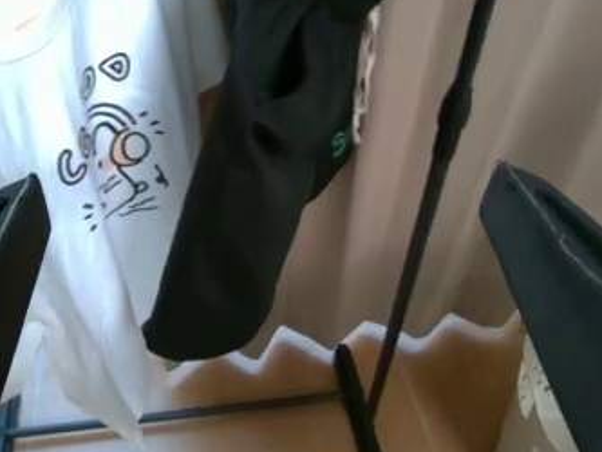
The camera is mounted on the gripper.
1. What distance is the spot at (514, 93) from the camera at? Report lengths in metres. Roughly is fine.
0.74 metres
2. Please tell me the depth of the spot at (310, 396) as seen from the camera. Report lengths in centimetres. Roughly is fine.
136 centimetres
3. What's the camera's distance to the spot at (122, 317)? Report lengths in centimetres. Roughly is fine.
70 centimetres
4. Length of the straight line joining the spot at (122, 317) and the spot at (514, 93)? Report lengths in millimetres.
547 millimetres
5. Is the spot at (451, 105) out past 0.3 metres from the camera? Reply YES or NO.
YES
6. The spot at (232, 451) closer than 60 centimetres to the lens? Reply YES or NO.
NO
